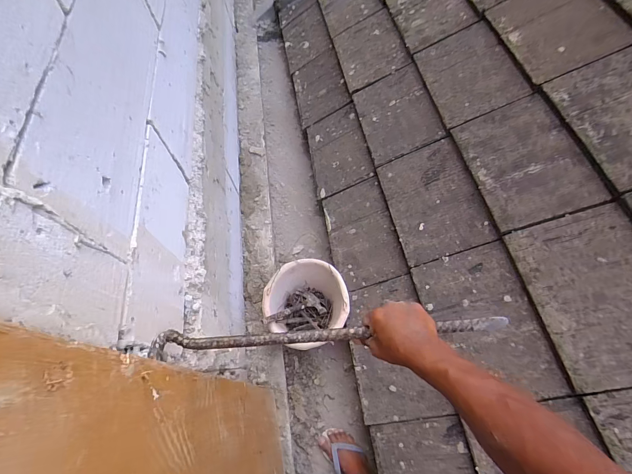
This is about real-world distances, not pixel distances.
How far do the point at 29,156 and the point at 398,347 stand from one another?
1.554 ft

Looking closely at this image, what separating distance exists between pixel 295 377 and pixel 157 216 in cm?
79.3

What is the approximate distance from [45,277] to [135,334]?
0.172 meters

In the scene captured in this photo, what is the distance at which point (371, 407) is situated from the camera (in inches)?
36.46

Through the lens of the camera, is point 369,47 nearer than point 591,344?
No

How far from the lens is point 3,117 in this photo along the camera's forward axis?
308 millimetres

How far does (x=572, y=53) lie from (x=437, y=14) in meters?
0.531

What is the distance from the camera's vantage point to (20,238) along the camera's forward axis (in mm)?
304

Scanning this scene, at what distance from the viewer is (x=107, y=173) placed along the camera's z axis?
46.1 centimetres

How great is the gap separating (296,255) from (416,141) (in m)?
0.641

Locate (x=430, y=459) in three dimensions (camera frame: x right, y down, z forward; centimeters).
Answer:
(29.4, 57.1, 82.0)

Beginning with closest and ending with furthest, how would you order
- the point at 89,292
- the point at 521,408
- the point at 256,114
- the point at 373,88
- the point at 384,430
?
1. the point at 521,408
2. the point at 89,292
3. the point at 384,430
4. the point at 373,88
5. the point at 256,114

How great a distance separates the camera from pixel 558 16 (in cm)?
99.3

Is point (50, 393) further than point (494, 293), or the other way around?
point (494, 293)

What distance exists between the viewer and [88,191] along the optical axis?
415 millimetres

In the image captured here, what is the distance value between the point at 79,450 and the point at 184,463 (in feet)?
0.661

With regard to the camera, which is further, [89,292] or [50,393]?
[89,292]

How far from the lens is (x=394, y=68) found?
1.289 metres

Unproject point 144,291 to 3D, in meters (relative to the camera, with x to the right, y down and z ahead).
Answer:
(-0.270, 0.086, 0.502)

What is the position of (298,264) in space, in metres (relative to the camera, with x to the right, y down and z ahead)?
(-0.061, 0.096, 1.124)

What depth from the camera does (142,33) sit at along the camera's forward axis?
2.168 ft

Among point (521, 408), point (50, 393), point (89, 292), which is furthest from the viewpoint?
point (89, 292)

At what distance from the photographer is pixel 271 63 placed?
1.928 meters
